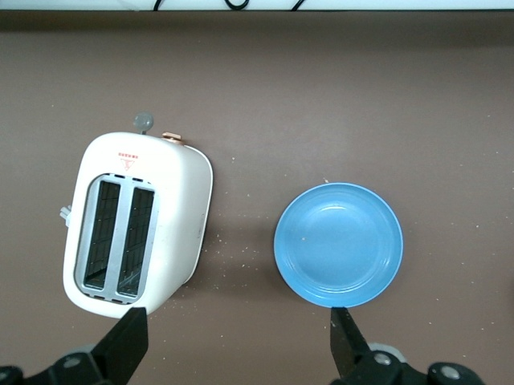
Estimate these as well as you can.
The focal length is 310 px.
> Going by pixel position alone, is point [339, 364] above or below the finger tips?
In the picture, point [339, 364] is below the finger tips.
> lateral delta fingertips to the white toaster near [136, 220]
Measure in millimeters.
From here, 136 millimeters left.
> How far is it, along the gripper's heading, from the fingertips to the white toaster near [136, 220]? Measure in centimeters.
About 20.6 centimeters, forward only.
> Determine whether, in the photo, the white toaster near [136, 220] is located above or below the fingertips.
In the photo, the white toaster near [136, 220] is above the fingertips.
